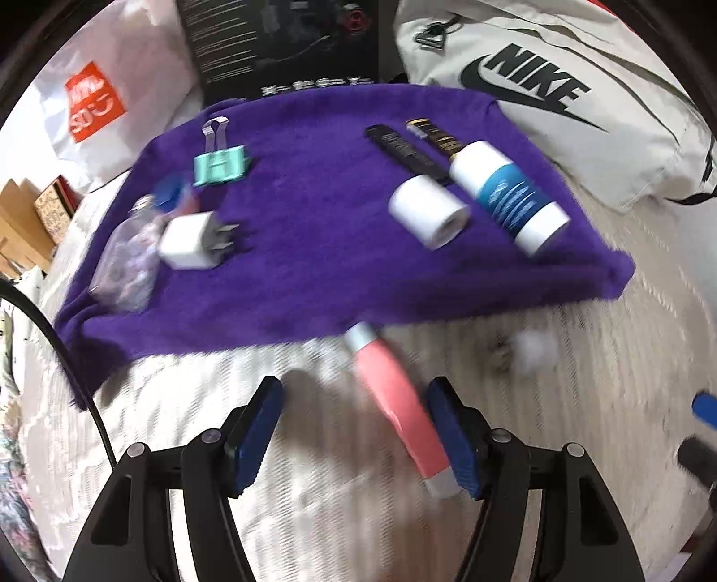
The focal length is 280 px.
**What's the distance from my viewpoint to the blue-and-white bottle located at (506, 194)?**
The camera is 12.5 cm from the blue-and-white bottle located at (506, 194).

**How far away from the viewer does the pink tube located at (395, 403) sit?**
It's roughly 11.0 cm from the lens.

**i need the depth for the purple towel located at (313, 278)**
13.9 cm.

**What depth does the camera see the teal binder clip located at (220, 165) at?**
Somewhere near 16.9 cm.

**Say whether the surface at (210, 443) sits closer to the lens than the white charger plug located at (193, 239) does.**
Yes.

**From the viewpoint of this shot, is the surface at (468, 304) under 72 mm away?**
No.

